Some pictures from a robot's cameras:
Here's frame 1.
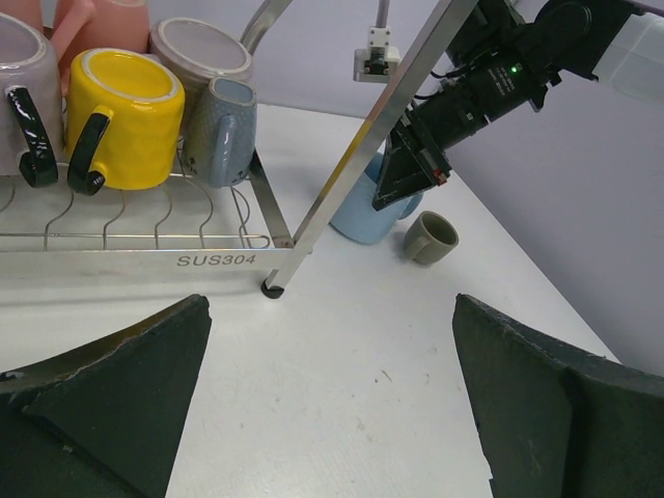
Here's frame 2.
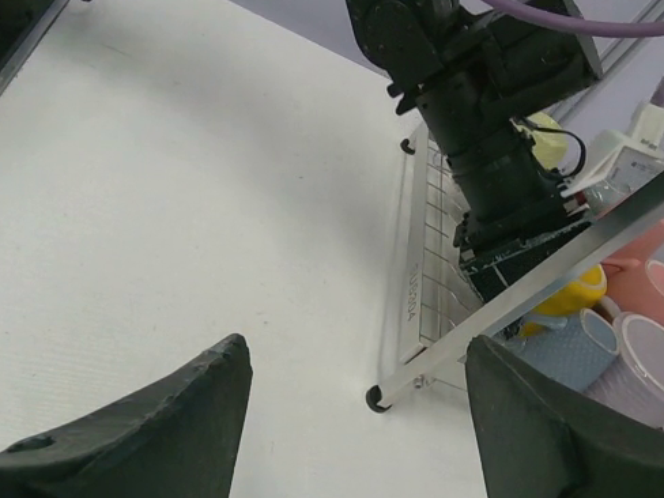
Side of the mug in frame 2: right.
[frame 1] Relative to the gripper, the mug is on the left.
